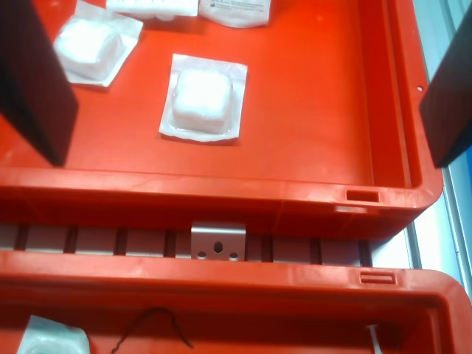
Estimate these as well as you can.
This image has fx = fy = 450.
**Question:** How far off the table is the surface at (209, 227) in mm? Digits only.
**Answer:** 39

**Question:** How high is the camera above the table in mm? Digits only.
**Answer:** 357

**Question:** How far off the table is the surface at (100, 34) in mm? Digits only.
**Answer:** 25

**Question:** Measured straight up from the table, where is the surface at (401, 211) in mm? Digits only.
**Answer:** 71

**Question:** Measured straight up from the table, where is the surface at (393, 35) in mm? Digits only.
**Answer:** 69

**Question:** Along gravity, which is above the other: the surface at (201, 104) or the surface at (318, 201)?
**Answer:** surface at (318, 201)

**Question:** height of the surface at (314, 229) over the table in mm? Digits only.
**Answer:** 24

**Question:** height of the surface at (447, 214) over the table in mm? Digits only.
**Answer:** 0

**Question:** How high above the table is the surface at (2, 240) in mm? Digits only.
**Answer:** 0

